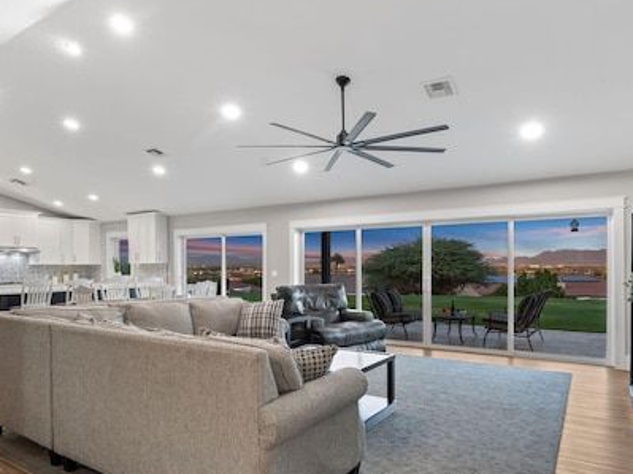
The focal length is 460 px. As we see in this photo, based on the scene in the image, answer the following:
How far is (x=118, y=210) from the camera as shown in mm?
9634

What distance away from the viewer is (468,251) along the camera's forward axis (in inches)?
270

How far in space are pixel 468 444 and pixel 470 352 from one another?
353cm

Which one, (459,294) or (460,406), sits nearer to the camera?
(460,406)

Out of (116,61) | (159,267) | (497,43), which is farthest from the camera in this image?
(159,267)

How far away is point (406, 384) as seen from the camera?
180 inches

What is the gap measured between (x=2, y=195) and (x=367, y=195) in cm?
790

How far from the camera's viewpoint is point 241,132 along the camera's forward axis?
5656mm

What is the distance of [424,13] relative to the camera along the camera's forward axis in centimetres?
334

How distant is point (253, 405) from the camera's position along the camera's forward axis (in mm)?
1753

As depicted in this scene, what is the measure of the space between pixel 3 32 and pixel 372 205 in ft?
16.8

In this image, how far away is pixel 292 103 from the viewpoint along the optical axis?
4790 mm

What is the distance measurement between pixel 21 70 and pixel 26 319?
333 centimetres

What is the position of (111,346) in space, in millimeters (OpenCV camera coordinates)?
(-1051, 562, 2244)

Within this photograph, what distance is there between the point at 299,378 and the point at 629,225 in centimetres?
523

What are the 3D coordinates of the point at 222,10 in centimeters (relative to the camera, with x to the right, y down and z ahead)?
(-72, -172, 355)

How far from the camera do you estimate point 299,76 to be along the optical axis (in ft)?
14.2

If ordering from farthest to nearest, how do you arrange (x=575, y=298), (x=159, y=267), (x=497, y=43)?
(x=159, y=267)
(x=575, y=298)
(x=497, y=43)

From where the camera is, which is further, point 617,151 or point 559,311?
point 559,311

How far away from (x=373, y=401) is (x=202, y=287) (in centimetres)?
459

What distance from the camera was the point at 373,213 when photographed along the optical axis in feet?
24.1

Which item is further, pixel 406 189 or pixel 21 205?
pixel 21 205

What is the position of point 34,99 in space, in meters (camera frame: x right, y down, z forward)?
(-3.40, -1.65, 5.41)
